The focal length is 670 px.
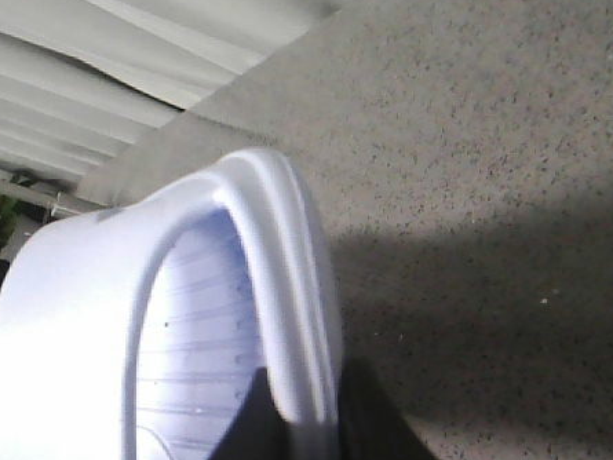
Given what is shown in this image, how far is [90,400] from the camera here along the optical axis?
120mm

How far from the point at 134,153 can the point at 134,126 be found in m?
0.083

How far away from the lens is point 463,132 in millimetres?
383

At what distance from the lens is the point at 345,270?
44.8 cm

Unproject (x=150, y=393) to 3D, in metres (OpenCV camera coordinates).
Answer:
(-0.041, 0.043, 0.177)

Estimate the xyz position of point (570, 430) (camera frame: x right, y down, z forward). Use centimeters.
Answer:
(10.3, 7.8, 26.3)

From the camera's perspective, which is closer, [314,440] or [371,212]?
[314,440]

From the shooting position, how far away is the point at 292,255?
0.108 m

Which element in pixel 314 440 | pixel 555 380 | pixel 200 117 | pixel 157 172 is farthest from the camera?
pixel 157 172

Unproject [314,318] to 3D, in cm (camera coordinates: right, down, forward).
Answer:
(0.1, 1.4, 10.4)

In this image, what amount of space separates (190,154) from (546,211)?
2.082 ft

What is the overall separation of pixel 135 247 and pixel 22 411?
40 mm

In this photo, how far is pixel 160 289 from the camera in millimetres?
177

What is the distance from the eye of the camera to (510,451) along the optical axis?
0.285m

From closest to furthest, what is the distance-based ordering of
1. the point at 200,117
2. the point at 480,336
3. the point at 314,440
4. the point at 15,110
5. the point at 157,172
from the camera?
the point at 314,440
the point at 480,336
the point at 200,117
the point at 157,172
the point at 15,110

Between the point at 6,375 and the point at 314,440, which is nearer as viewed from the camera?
the point at 314,440

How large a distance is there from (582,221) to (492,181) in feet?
0.217

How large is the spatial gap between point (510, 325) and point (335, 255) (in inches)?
6.98

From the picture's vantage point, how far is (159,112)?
3.365ft

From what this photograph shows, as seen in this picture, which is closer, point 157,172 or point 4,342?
point 4,342

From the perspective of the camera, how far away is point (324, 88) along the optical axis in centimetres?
57.5

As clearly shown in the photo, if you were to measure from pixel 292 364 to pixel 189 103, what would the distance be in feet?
2.927

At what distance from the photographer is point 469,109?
15.14 inches
